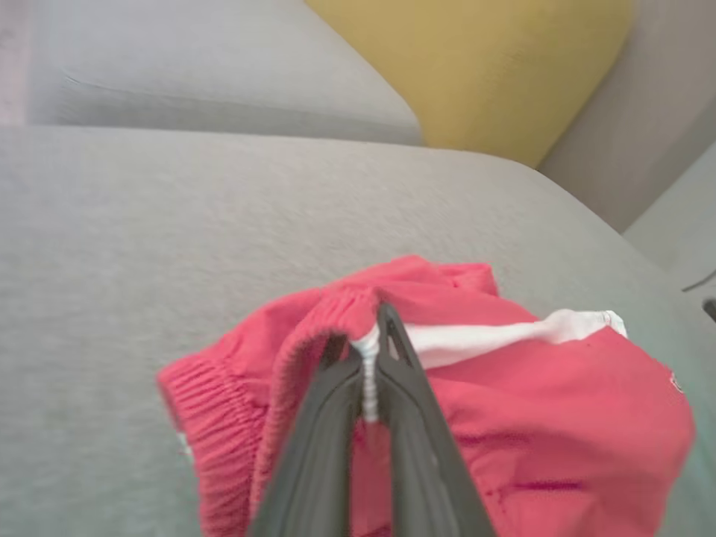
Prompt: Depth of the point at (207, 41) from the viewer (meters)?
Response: Approx. 0.49 m.

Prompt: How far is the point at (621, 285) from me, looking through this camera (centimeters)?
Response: Approx. 39 cm.

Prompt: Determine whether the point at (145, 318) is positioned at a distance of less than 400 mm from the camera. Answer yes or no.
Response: Yes.

